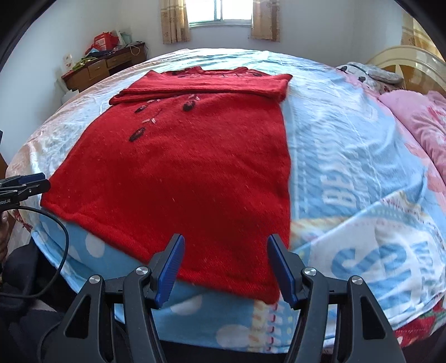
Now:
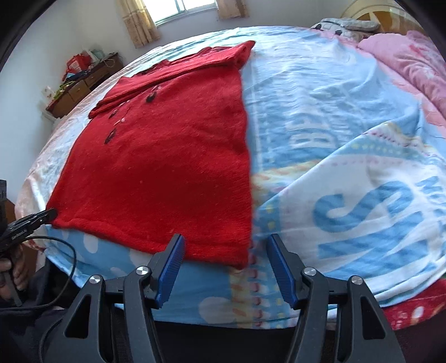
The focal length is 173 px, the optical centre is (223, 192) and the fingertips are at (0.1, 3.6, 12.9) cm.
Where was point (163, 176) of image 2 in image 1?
[202, 202]
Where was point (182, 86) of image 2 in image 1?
[225, 106]
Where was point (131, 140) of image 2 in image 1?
[165, 149]
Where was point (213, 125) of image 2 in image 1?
[258, 162]
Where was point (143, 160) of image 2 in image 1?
[179, 176]
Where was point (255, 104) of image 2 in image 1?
[295, 149]
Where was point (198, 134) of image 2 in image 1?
[242, 167]
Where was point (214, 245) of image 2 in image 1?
[249, 281]
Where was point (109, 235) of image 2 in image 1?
[125, 246]
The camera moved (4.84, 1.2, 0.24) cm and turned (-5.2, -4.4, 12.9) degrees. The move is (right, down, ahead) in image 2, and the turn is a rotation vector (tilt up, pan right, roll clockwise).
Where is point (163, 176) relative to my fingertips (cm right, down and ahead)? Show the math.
Match in image 1: (202, 202)
Lens distortion: small
Without the rotation = (202, 202) rotated by (5.2, 4.4, -12.9) degrees = (216, 189)
Shift in x = 216 - 163 = 53 px
Pixels from centre = 216 - 223 = -7 px
Depth = (focal length * move right - pixels from centre * move ahead) / shift = (173 * 4.84 - (-7) * 0.24) / 53 = (837.32 - (-1.68)) / 53 = 839 / 53 = 15.8 cm
Right of the camera: about -5.7 cm
Down from the camera: about -1.5 cm
From the fingertips = (right, down, depth) - fingertips = (-5.7, -1.5, 15.8) - (0.1, 3.6, 12.9) = (-5.8, -5.1, 2.9) cm
Would closing now pinch that exact spot? no
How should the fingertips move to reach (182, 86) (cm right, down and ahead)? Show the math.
Match in image 1: (225, 106)
Lens distortion: too large to triangulate
Depth by eye: about 21.4 cm
Right of the camera: about -6.0 cm
Down from the camera: about -15.5 cm
From the fingertips = (right, down, depth) - fingertips = (-6.0, -15.5, 21.4) - (0.1, 3.6, 12.9) = (-6.1, -19.1, 8.5) cm
Would closing now pinch that exact spot? no
